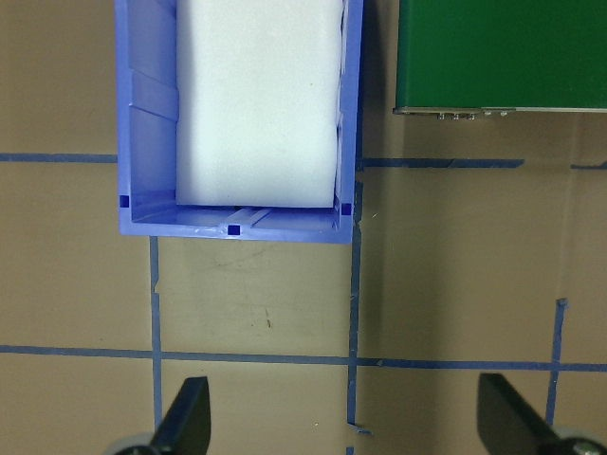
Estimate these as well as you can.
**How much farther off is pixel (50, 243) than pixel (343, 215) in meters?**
0.162

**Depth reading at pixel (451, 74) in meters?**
0.417

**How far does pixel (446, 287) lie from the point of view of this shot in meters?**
0.519

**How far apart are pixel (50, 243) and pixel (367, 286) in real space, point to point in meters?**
0.390

